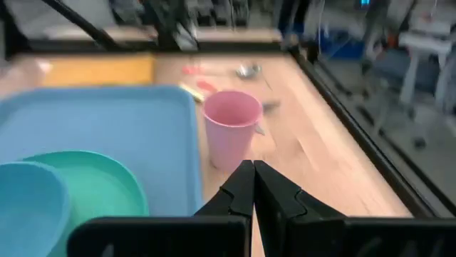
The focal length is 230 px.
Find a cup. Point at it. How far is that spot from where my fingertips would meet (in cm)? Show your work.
Where the fingertips would meet: at (251, 169), depth: about 10.9 cm
Cup: at (231, 128), depth: about 28.3 cm
Forward = object depth - fingertip depth = 28.3 - 10.9 = 17.4 cm
Right of the fingertips: about -0.7 cm
Down from the fingertips: about -2.0 cm
Distance = sqrt(forward^2 + right^2 + down^2) = sqrt(17.4^2 + (-0.7)^2 + (-2.0)^2) = 17.5 cm
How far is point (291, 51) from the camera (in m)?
0.689
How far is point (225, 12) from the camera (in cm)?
202.7
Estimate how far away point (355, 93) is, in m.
2.093
